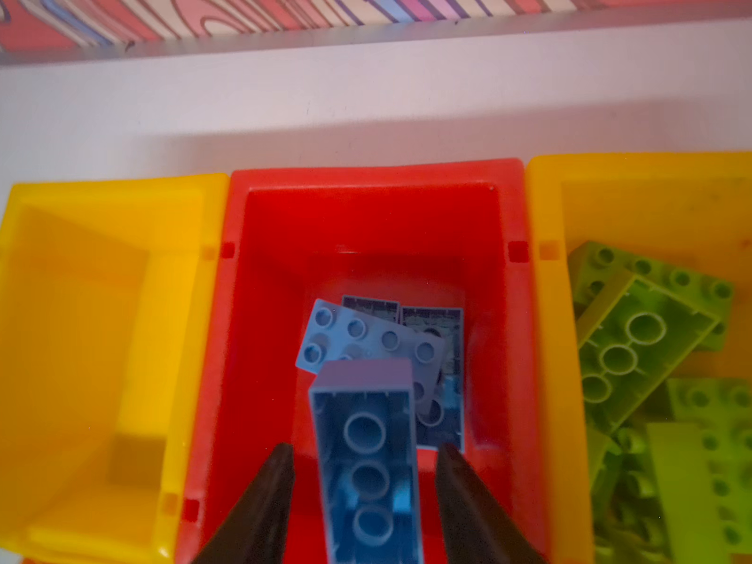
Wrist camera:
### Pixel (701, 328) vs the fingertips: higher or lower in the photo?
Higher.

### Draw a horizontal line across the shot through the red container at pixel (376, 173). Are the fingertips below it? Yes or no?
Yes.

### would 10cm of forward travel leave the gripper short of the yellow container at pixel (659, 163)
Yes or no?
No.

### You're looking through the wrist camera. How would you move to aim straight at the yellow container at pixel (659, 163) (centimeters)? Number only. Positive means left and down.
(-10.5, -7.3)

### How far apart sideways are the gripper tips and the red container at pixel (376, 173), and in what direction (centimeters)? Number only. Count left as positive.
-0.8

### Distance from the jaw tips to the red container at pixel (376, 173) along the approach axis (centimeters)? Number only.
7.0

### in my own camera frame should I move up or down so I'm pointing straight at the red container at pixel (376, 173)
up

